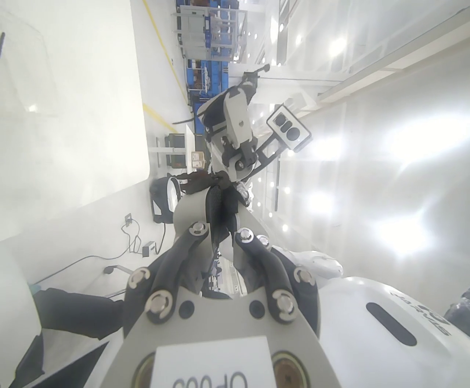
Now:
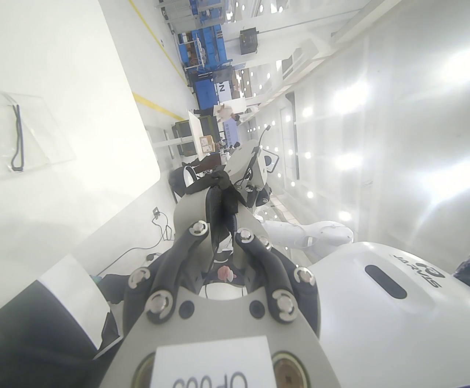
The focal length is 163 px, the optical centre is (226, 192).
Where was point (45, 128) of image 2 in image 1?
[33, 76]
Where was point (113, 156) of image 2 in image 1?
[104, 137]
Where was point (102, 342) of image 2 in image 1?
[15, 380]
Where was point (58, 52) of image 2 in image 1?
[76, 11]
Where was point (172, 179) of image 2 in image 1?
[154, 187]
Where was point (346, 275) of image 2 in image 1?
[347, 311]
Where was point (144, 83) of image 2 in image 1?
[146, 90]
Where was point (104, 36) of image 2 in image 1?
[127, 23]
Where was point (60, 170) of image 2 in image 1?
[36, 130]
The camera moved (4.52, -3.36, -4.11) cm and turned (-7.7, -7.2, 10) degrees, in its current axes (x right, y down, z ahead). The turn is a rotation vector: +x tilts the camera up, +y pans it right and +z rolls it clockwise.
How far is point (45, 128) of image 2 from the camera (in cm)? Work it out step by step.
Match in image 1: (33, 76)
Lens distortion: small
Without the rotation = (33, 76) rotated by (7.7, 7.2, -10) degrees = (45, 93)
Parallax in y = 93 - 128 = -35 px
Pixels from centre = 93 - 192 = -99 px
Depth = (focal length · move down - pixels from centre · move ahead) / parallax = (163 · (-3.36) - (-99) · (-4.11)) / (-35) = (-547.68 - 406.89) / (-35) = -954.57 / (-35) = 27.3 cm
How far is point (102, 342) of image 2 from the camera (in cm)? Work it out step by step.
Match in image 1: (15, 380)
Lens distortion: small
Without the rotation = (15, 380) rotated by (7.7, 7.2, -10) degrees = (108, 342)
Parallax in x = 108 - 102 = 6 px, too small to triangulate
Estimated depth ≈ 61.0 cm
